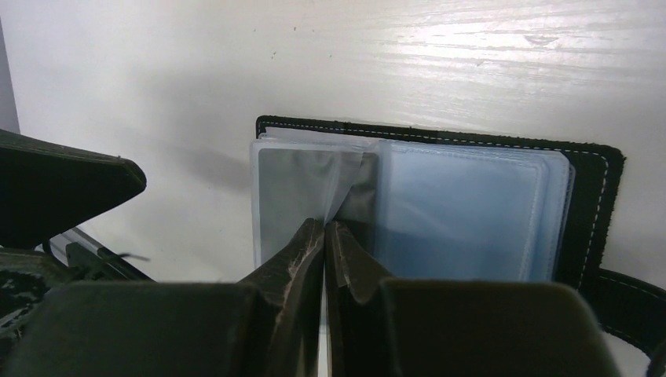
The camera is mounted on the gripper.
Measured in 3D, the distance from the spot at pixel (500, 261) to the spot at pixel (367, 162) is 6 centimetres.
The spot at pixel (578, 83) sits 11 centimetres from the camera.
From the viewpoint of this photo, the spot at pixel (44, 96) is 38 centimetres away.
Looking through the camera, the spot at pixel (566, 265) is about 12 centimetres away.
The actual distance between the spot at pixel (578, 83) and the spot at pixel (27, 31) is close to 50 centimetres.
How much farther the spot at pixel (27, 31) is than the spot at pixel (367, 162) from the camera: 22 centimetres.
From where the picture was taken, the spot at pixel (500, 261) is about 13 centimetres away.
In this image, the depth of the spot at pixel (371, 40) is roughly 15 centimetres.
